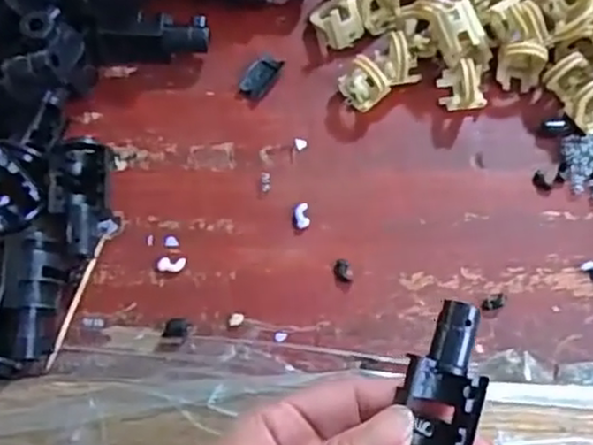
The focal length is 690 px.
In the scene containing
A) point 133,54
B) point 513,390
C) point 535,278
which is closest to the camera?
point 513,390

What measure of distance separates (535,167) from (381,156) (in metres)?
0.074

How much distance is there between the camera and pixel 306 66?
348 mm

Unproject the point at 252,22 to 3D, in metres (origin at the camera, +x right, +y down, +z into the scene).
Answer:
(-0.022, -0.103, 0.360)

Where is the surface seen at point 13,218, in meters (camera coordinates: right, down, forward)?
(-0.125, -0.002, 0.317)

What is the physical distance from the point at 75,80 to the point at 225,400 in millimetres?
166

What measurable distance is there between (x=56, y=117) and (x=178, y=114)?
2.29 inches

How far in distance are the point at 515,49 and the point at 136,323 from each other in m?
0.216

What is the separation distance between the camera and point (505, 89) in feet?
1.108

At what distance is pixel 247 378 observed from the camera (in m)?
0.292

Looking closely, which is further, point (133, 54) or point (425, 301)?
point (133, 54)

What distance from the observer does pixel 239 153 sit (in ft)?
1.103

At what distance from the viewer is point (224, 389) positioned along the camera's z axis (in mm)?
284

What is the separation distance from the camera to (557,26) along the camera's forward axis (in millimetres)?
324

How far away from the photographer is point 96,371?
0.995ft

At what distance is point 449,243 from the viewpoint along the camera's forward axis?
1.038ft

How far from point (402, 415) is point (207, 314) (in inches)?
5.07

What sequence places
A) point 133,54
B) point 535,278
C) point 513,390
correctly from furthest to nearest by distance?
1. point 133,54
2. point 535,278
3. point 513,390

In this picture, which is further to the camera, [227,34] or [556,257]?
[227,34]

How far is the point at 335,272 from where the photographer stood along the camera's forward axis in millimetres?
313

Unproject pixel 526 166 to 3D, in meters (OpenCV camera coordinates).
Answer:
(0.110, -0.027, 0.324)

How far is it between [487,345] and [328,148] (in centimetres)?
11.8
